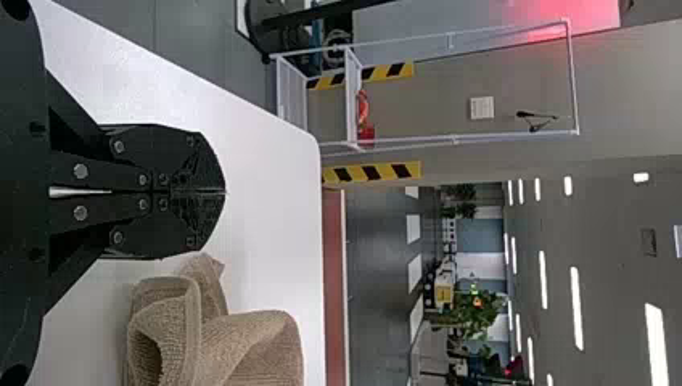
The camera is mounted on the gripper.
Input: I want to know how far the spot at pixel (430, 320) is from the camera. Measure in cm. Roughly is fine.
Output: 830 cm, roughly.
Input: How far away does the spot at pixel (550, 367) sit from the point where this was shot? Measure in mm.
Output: 7150 mm.
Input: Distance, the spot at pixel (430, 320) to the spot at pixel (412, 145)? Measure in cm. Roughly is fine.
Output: That's roughly 733 cm.
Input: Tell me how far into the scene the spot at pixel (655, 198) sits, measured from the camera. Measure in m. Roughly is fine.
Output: Approximately 3.15 m.
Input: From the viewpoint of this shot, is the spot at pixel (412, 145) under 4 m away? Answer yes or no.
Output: yes
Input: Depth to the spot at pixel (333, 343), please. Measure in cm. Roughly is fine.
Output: Roughly 278 cm from the viewpoint.
